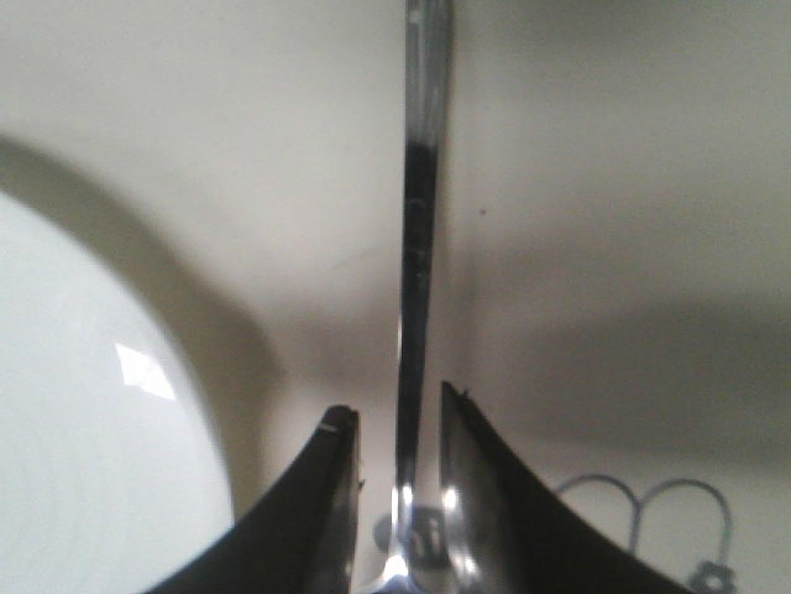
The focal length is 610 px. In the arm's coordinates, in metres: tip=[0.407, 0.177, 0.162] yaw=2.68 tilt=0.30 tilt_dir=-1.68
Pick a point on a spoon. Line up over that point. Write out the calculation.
Spoon: pixel (424, 62)
Going straight down, the gripper lands at: (420, 399)
Offset right in the picture: about 0.003 m
Offset up in the picture: about 0.079 m
Picture right, in the arm's axes = (cos(yaw), sin(yaw)) = (cos(2.68), sin(2.68)) = (-0.895, 0.445)
Picture up, in the arm's axes = (-sin(yaw), cos(yaw)) = (-0.445, -0.895)
Move = offset right * picture right + offset up * picture up = 0.003 * (-0.895, 0.445) + 0.079 * (-0.445, -0.895) = (-0.038, -0.069) m
New position = tip + move = (0.407, 0.177) + (-0.038, -0.069) = (0.369, 0.108) m
Length of the move = sqrt((-0.038)^2 + (-0.069)^2) = 0.079 m
Lined up before the move (within 0.02 m)? 0.079 >= 0.02, so no
